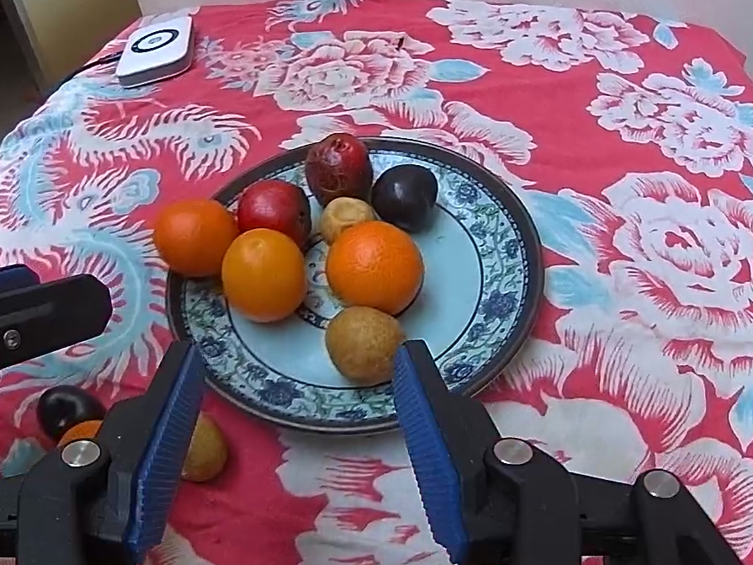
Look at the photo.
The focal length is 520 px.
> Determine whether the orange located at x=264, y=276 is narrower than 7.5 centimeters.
Yep
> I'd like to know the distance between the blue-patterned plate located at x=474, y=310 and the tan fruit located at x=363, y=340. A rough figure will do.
5 centimeters
